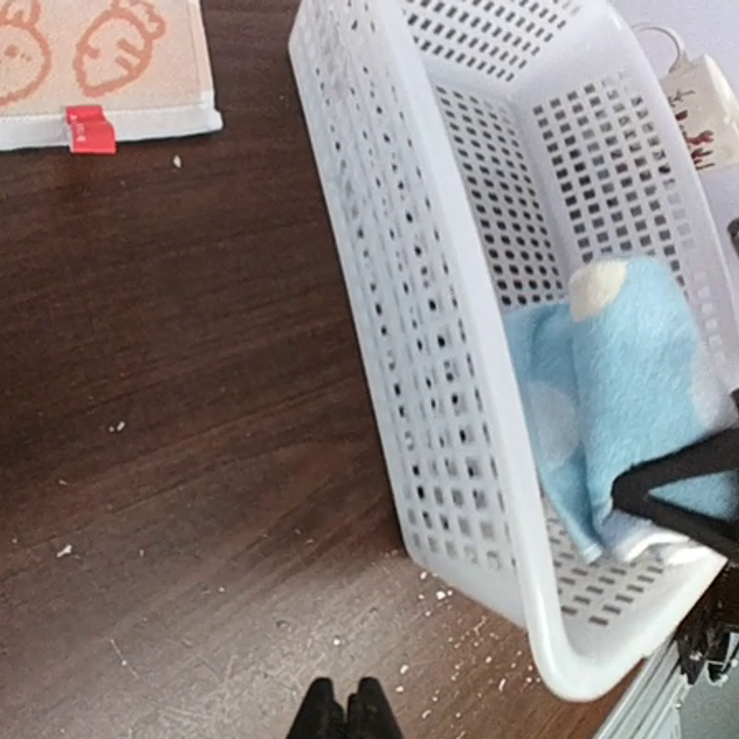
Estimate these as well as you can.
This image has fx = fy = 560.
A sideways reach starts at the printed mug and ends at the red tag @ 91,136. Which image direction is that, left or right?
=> Left
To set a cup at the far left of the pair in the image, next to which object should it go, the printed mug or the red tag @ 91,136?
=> The red tag
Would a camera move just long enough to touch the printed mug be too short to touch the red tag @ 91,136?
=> No
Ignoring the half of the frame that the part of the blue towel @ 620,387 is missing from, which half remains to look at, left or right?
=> Right
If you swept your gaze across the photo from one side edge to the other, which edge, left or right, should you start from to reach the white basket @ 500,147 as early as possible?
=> Right
